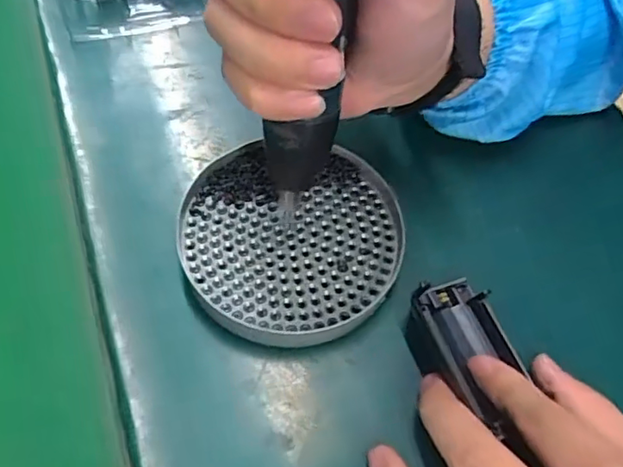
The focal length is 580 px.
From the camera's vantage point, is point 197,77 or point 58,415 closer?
point 58,415

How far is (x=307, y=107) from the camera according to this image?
220mm

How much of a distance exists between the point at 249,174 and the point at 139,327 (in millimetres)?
100

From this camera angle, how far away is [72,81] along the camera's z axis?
35.4 cm

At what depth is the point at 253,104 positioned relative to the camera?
8.63 inches

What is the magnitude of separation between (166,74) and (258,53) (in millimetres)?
181

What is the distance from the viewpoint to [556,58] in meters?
0.308

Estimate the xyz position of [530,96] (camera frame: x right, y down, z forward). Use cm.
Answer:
(11.5, -7.2, 30.9)

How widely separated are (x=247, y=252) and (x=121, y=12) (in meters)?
0.202

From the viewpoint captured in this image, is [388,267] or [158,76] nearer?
[388,267]

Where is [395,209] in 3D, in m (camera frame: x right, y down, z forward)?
(0.045, -0.013, 0.313)

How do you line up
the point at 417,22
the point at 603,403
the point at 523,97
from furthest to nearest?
the point at 523,97 > the point at 603,403 > the point at 417,22

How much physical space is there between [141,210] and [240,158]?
6.1cm

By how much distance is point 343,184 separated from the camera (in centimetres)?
31.9

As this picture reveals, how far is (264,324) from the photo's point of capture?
275 mm

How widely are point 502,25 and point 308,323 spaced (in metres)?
0.171

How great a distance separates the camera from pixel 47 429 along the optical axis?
0.274 m

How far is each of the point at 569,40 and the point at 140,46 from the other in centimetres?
25.9

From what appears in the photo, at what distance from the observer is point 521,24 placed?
284mm

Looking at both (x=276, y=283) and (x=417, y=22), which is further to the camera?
(x=276, y=283)

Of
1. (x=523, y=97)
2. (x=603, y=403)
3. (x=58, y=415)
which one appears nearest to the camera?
(x=603, y=403)

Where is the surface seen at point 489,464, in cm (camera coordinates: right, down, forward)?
(6.7, 8.7, 21.9)

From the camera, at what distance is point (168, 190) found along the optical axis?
32.2 cm
